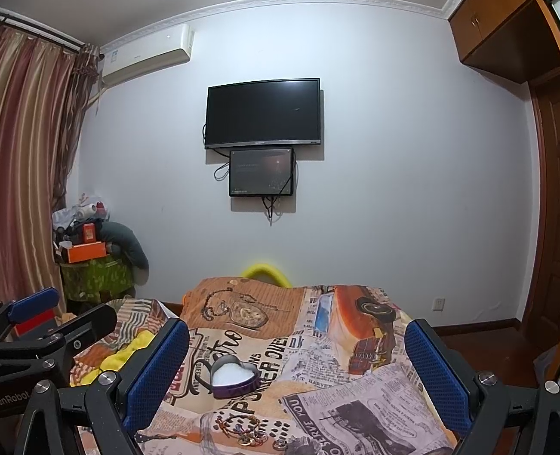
From where this photo was taken, how far away is pixel column 184, row 139, in meters? A rough figure will do.
Answer:
1.7
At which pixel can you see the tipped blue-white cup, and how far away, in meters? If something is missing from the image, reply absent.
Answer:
absent
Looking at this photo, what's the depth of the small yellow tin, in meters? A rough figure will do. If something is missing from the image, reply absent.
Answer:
absent
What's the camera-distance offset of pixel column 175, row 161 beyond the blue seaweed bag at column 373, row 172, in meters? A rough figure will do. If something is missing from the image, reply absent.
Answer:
absent
Of pixel column 78, row 142 and pixel column 509, row 221, which lies nearer to the camera?
Answer:
pixel column 509, row 221
